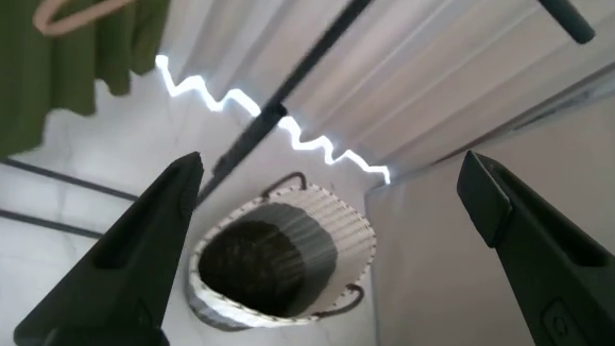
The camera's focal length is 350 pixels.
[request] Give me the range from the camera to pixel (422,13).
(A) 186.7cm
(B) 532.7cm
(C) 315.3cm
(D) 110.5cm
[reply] D
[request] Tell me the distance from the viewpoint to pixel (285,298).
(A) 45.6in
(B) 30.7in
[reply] A
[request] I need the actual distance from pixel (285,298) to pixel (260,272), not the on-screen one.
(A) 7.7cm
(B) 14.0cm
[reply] B
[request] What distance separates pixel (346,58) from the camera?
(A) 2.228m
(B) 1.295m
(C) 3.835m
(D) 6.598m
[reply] B
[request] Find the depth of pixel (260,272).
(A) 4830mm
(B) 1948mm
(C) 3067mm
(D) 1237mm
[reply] D
